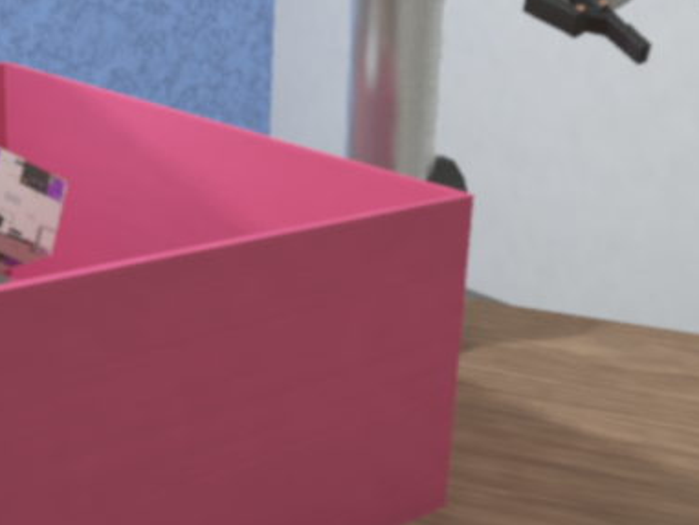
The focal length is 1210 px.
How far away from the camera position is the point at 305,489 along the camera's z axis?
72.4cm

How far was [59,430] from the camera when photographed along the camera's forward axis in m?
0.587

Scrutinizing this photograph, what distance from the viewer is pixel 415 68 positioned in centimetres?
103.2

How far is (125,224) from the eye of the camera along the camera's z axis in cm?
105.2

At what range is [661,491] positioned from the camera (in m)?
0.869

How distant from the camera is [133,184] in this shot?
1.033m

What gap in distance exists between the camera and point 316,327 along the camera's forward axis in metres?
0.694

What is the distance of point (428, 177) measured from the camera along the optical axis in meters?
1.073

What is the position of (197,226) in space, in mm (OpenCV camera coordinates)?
(-123, -29, 974)

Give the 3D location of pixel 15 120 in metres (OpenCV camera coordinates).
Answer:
(-0.324, -0.138, 1.165)

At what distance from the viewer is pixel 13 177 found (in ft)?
2.825
